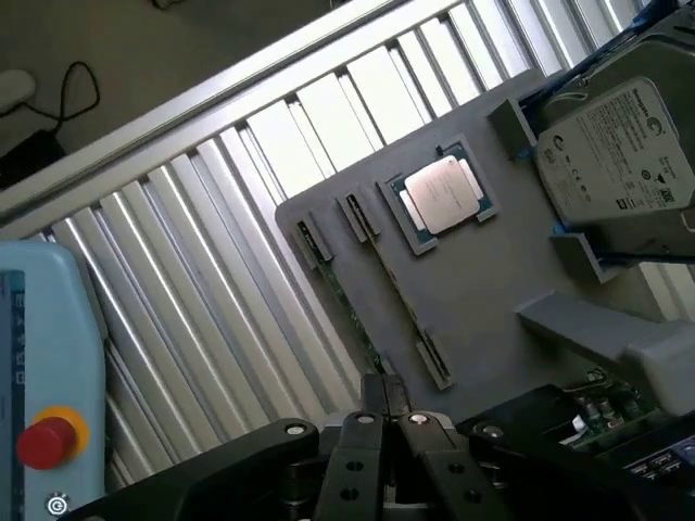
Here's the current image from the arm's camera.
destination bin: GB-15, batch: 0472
> Compute the norm of the vector from the red button located at x=43, y=439 to the holder located at x=490, y=292. Report lengths in millimeters. A rough figure will do. Answer in a sentence.
The direct distance between the red button located at x=43, y=439 and the holder located at x=490, y=292 works out to 301 millimetres.
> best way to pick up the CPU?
By its edges, gently
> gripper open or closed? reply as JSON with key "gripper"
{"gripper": "closed"}
> In this picture, how far from the camera is point x=189, y=206? Report lengths in millimeters. A rough figure will do. Answer in a sentence.
The distance from the camera to point x=189, y=206 is 305 millimetres.
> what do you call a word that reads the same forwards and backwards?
It's called a palindrome.
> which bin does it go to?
GB-15
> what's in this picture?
A robot gripper over a ribbed metal table with computer parts in a grey fixture and a pale blue teach pendant off to the left.
